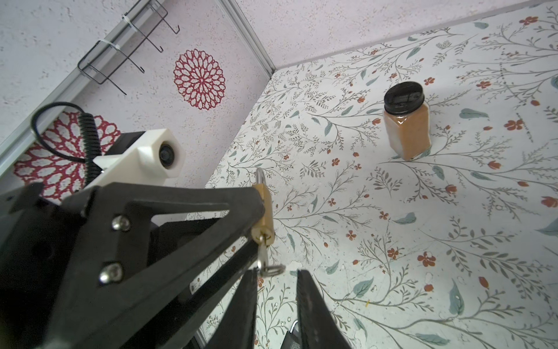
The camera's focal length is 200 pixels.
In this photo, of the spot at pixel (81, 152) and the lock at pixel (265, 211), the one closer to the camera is the lock at pixel (265, 211).
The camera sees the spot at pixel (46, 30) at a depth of 0.405 metres.
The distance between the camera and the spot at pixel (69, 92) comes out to 0.422 metres.
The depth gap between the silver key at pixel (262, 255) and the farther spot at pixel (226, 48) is 0.575 metres.
